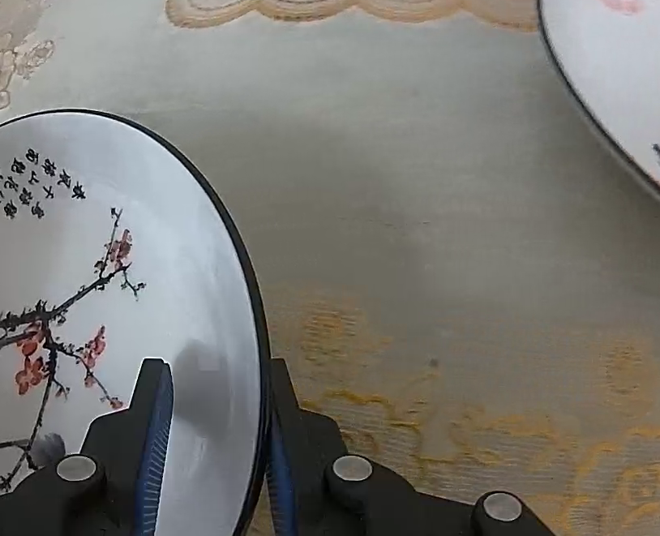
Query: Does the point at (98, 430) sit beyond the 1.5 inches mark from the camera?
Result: yes
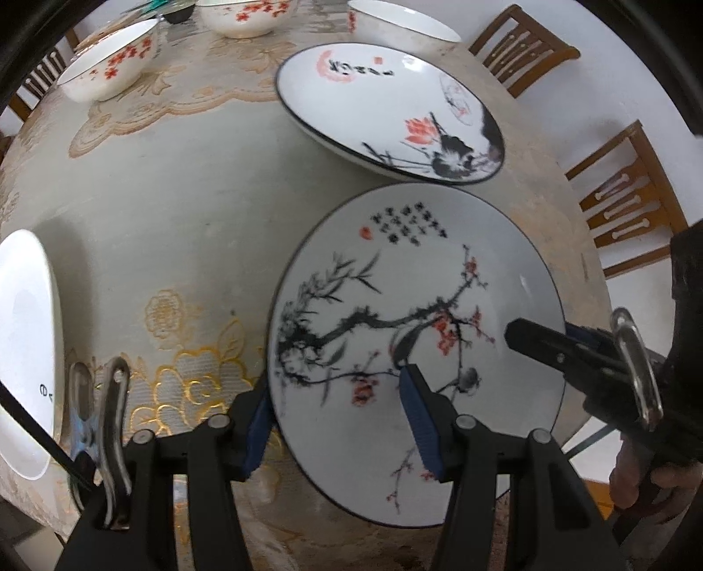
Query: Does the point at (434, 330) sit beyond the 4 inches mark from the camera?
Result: yes
